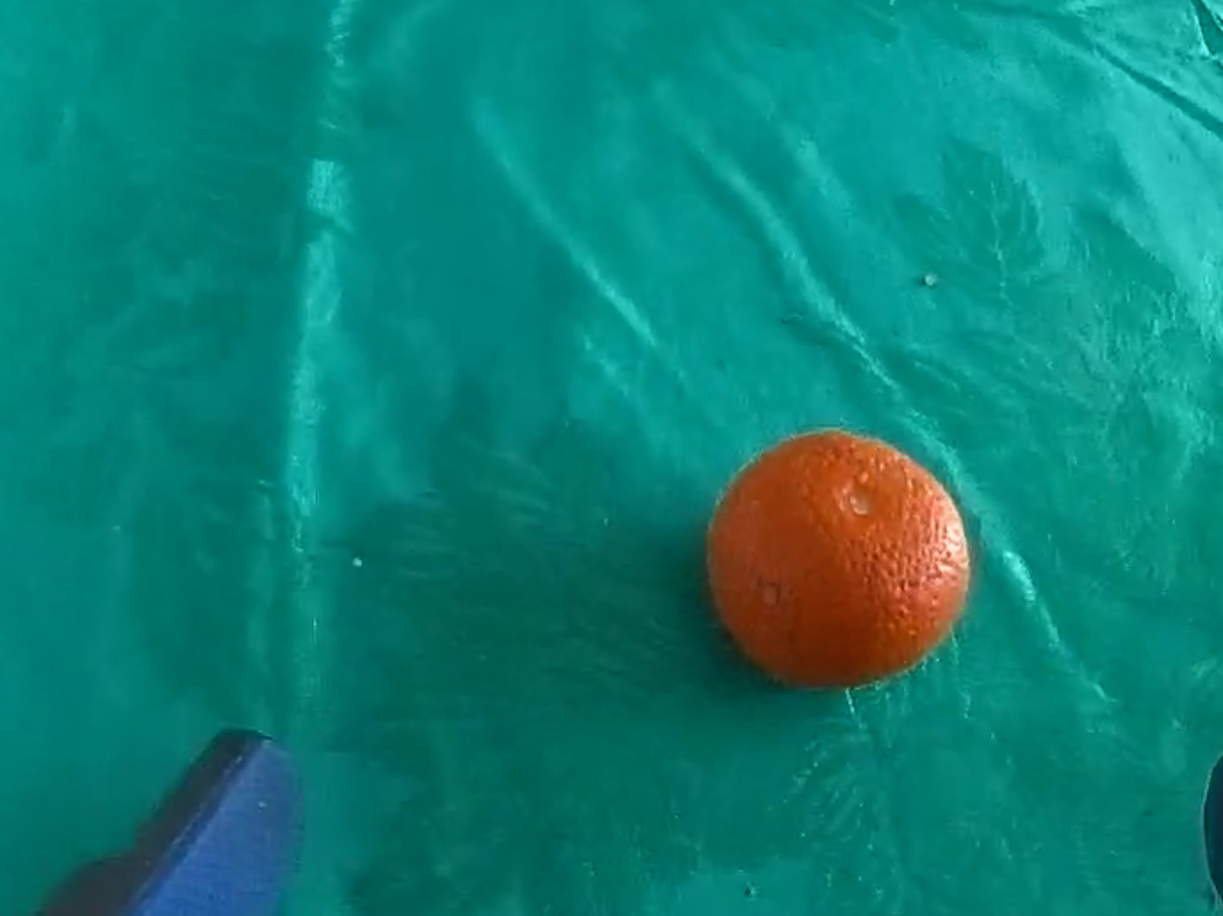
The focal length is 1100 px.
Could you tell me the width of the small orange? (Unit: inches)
1.3

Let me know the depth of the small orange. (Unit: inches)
5.2

